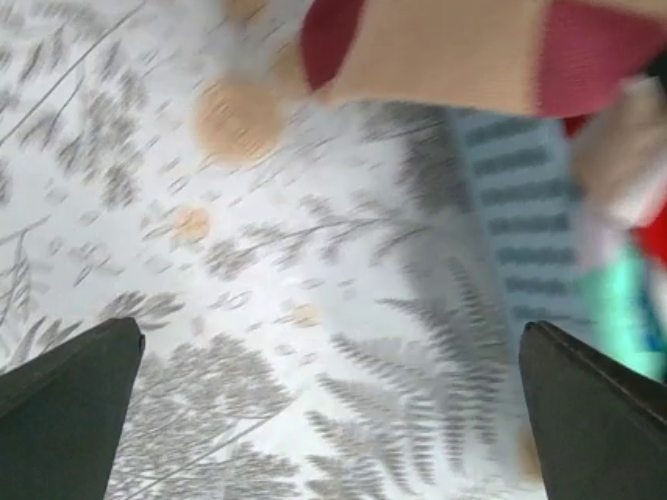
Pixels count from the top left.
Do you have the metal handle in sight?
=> no
